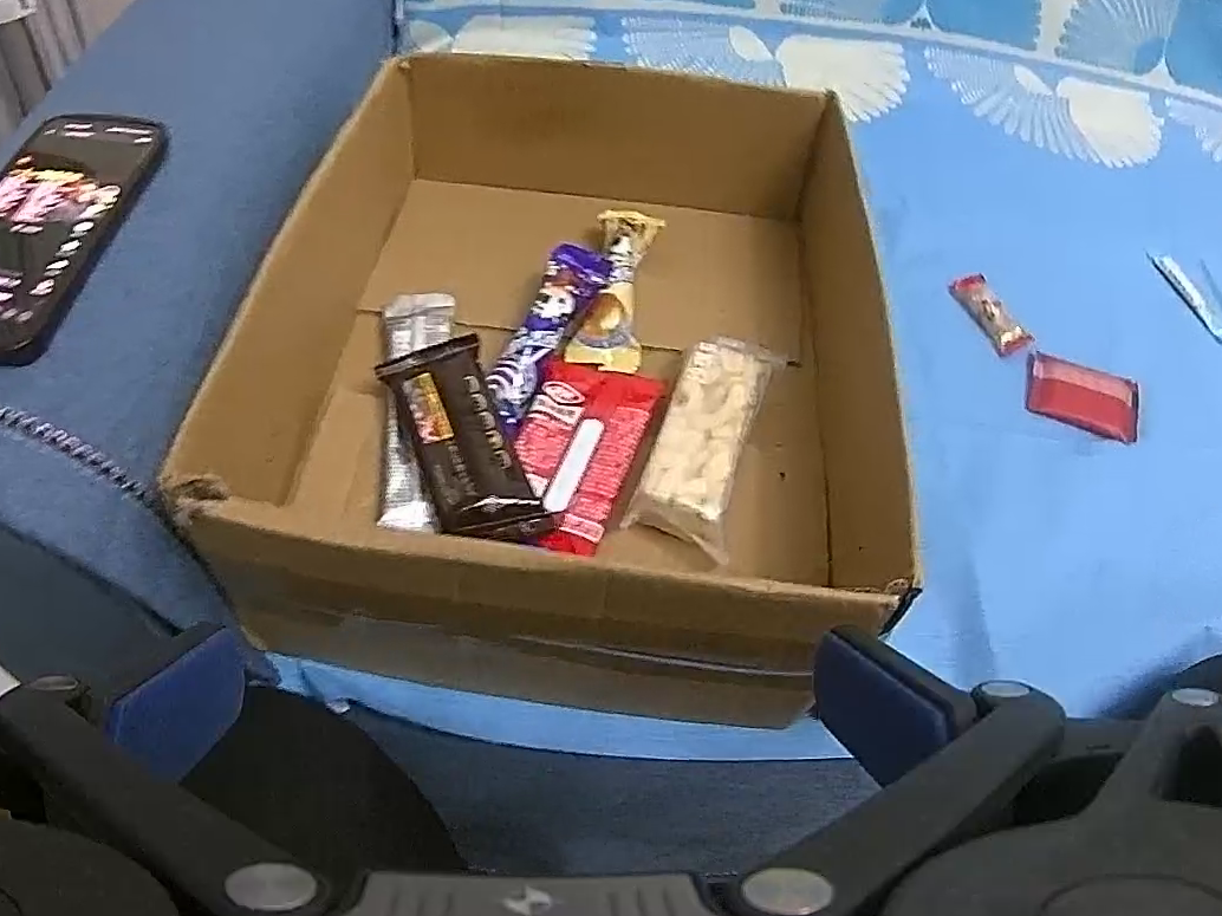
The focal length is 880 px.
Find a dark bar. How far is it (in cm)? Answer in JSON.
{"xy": [457, 446], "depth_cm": 42.0}
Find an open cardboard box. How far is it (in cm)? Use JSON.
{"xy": [274, 292], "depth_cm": 40.4}
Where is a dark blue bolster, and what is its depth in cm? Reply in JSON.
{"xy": [227, 20], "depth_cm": 51.8}
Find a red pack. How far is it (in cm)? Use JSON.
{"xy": [593, 452], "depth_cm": 43.8}
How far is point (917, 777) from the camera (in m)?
0.075
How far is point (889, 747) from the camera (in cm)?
10.8
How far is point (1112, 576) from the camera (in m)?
0.414
